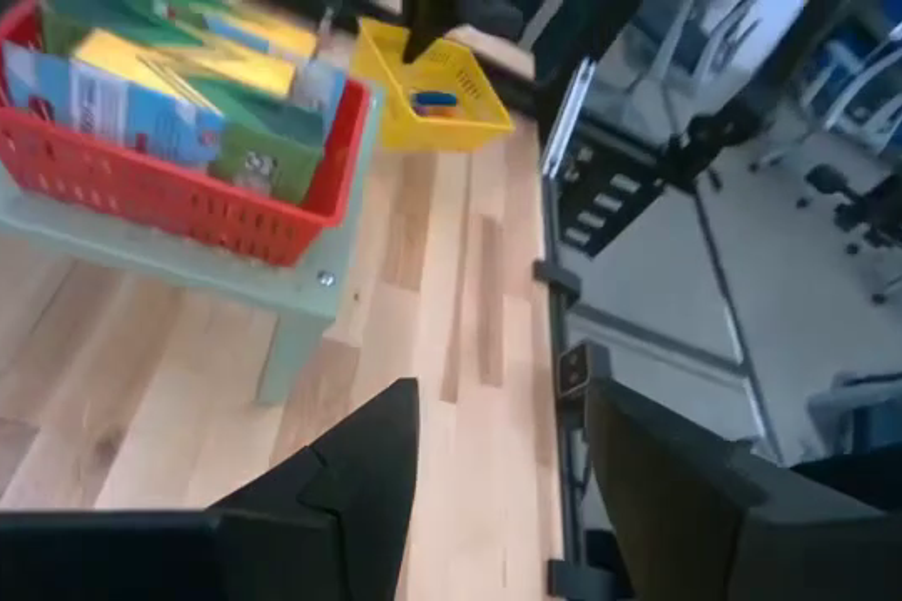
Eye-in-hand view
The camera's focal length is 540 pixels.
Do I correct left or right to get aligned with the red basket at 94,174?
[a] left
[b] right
[a]
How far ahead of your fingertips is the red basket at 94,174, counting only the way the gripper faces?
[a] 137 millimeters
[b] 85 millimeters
[a]
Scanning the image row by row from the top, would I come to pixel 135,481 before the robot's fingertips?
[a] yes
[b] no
[b]
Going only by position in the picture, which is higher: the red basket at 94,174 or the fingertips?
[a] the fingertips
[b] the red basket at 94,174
[b]
